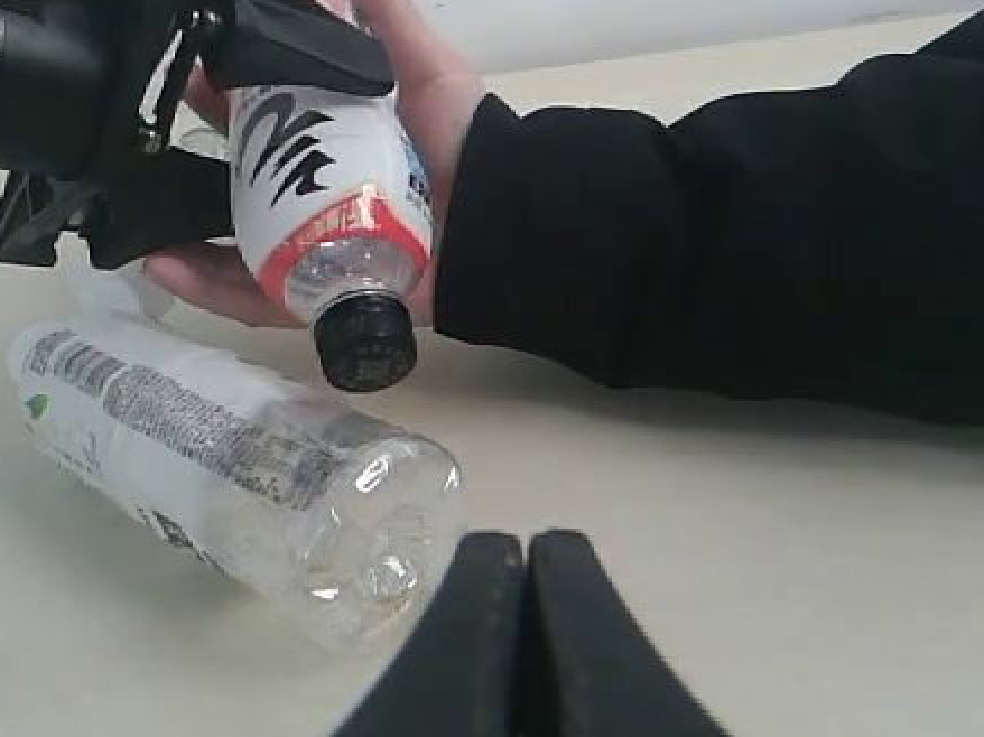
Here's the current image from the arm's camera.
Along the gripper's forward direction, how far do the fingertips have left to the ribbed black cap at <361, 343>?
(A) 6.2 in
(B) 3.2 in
(A)
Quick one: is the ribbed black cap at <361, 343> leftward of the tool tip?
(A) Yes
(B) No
(A)
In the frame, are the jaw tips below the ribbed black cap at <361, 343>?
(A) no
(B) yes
(B)
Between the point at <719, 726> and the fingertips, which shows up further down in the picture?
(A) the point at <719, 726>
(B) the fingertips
(A)
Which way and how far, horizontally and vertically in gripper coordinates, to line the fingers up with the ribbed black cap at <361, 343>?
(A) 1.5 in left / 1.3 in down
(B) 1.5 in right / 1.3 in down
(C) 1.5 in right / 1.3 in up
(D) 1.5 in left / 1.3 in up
(A)
